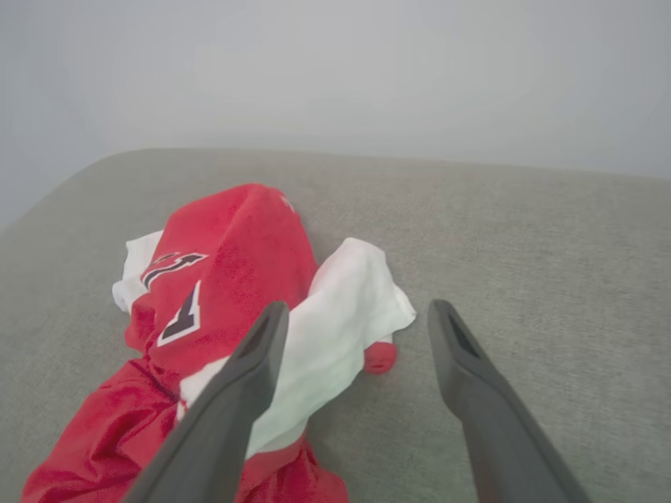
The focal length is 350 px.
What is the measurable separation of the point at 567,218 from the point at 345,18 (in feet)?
1.176

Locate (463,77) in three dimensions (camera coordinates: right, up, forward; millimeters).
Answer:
(160, 217, 417)

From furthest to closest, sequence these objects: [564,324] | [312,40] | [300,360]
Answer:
[312,40]
[564,324]
[300,360]

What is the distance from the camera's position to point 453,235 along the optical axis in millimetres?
260

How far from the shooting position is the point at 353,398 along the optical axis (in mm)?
197

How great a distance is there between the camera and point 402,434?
0.179 meters

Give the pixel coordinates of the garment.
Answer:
[232,265]

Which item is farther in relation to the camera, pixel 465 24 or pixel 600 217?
pixel 465 24

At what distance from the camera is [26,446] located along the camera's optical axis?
23.6cm

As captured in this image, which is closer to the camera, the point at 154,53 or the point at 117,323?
the point at 117,323

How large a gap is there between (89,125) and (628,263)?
0.975 metres

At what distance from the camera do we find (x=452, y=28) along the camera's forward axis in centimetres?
38.5

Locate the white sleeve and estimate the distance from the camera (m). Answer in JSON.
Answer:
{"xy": [351, 279], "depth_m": 0.166}

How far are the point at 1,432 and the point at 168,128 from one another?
598mm

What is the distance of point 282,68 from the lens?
0.510 meters

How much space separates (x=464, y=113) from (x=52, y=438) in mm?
527

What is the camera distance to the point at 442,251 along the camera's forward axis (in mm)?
252

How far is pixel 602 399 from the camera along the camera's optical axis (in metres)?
0.167

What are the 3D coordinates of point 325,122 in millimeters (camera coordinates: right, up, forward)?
(-15, 205, 546)
